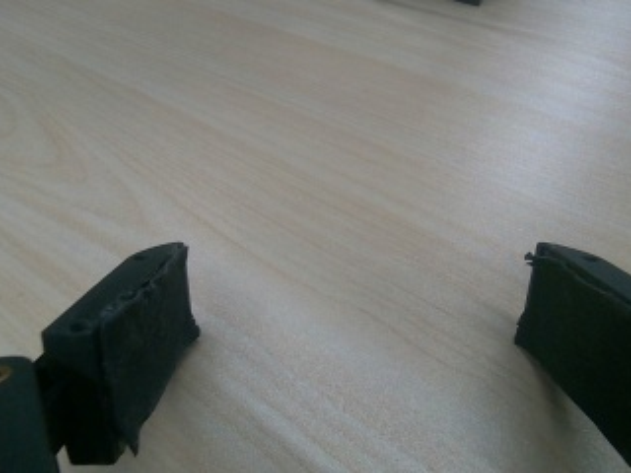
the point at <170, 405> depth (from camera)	9.1 centimetres.
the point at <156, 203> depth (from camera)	13.2 centimetres.
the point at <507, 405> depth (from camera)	9.1 centimetres.
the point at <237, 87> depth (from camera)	17.8 centimetres.
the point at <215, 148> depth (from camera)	15.1 centimetres.
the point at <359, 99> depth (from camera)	17.2 centimetres.
